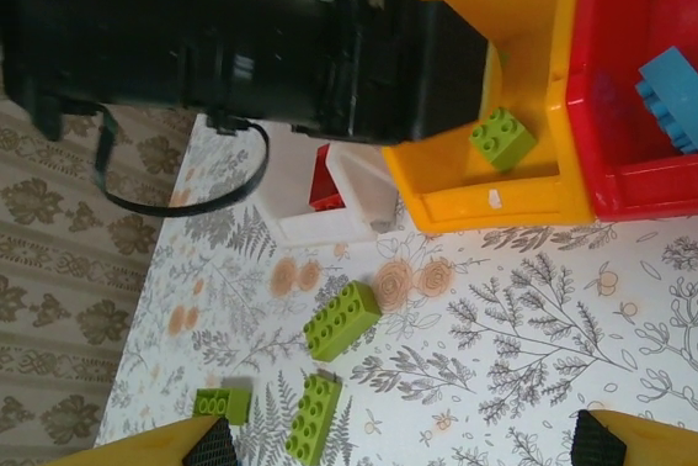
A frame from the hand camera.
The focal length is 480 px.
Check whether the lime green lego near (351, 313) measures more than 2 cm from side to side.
yes

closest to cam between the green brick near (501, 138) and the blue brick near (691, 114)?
the blue brick

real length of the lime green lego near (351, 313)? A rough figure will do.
3 in

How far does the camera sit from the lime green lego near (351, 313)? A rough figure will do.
14 in

